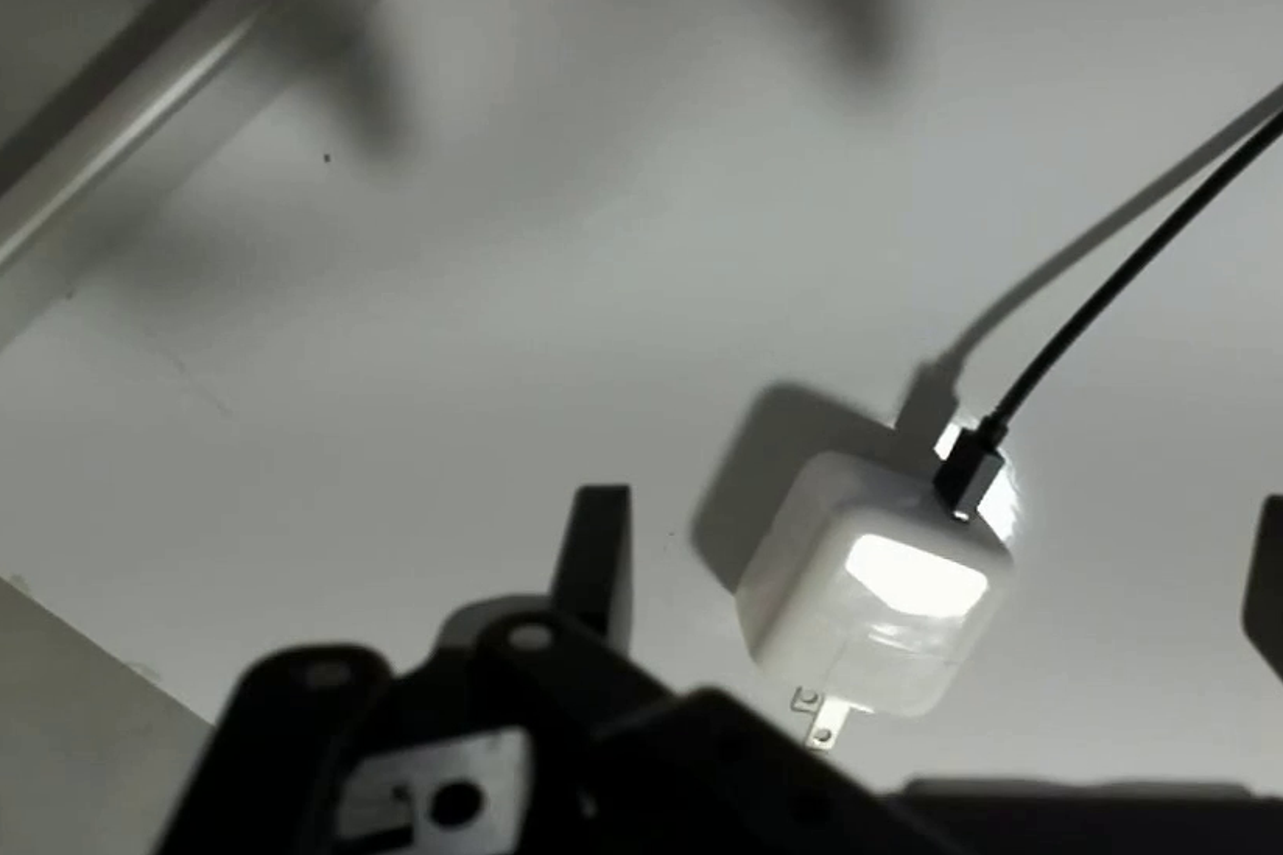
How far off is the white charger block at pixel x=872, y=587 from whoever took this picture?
around 23 centimeters
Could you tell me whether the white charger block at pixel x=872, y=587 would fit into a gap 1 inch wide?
no
